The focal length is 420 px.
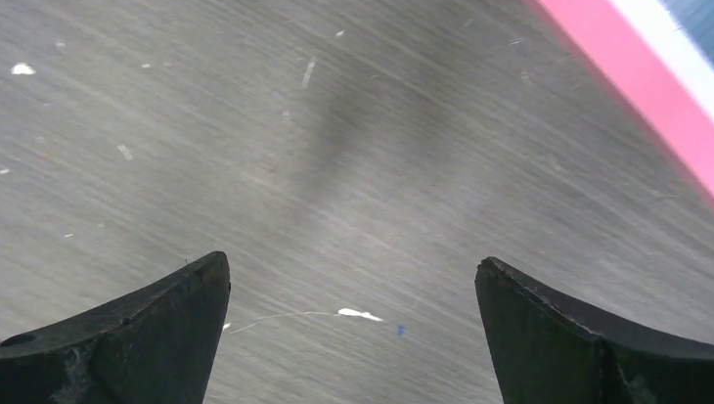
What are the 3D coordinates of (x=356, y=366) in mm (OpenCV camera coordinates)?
(0, 111, 283)

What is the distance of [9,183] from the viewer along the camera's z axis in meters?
0.250

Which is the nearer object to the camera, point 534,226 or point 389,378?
point 534,226

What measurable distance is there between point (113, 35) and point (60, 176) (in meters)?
0.090

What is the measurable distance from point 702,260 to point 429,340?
0.168m

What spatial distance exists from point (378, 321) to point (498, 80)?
0.159 m

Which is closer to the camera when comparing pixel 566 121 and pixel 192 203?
pixel 566 121

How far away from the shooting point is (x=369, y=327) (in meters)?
0.271

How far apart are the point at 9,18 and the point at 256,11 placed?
0.128 meters

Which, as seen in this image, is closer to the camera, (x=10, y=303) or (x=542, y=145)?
(x=542, y=145)

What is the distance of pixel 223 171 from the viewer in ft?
0.788

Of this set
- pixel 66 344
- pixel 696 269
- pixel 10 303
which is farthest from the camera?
pixel 10 303

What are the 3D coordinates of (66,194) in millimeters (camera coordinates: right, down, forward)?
(-173, -5, 250)

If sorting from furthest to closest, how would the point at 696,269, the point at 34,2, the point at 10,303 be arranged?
the point at 10,303 → the point at 696,269 → the point at 34,2

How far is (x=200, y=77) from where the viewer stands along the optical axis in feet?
0.730

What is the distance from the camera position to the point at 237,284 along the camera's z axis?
10.45 inches

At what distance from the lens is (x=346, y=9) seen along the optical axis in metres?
0.207

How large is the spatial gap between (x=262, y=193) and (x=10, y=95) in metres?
0.146

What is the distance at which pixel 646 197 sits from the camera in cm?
23.1

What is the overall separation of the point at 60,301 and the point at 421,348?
241mm

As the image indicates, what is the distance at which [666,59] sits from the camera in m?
0.206

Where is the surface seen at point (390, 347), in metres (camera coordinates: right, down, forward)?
(0.022, 0.096, 0.276)

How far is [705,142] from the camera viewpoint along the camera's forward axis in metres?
0.206
